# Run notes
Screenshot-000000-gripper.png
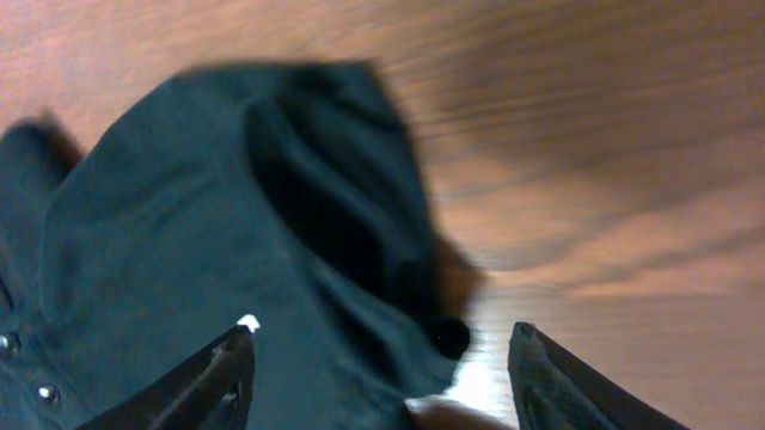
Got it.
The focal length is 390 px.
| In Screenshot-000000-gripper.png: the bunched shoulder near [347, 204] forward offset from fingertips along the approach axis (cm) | 10.2 |
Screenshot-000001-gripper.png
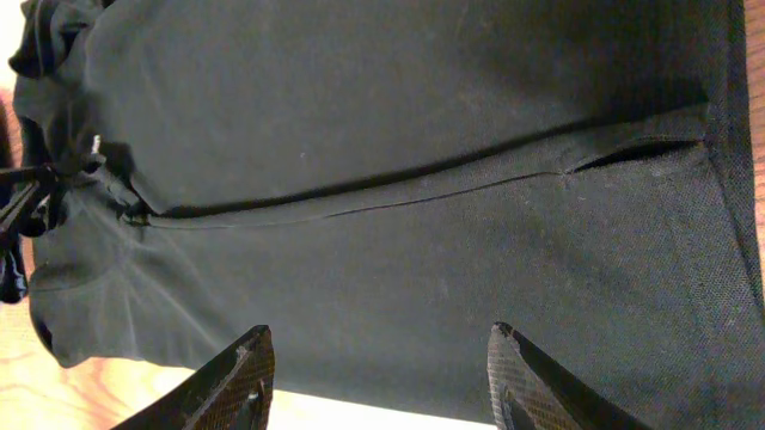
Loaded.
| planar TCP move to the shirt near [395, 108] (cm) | 0.8 right / 3.7 up |
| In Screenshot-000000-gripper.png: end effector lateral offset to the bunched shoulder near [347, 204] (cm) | 1.6 left |
